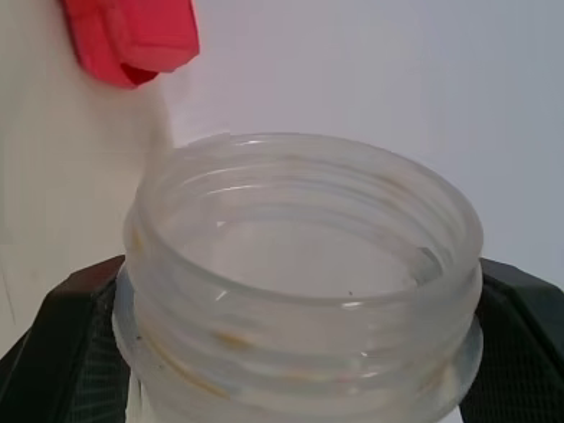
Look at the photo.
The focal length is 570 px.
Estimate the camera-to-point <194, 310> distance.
2.8 inches

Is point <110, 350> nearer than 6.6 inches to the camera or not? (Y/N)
Y

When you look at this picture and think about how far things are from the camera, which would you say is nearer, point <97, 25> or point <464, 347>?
point <464, 347>

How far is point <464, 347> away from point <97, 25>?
17.3 inches

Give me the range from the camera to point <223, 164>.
3.7 inches

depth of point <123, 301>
3.0 inches

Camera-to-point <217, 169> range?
3.7 inches

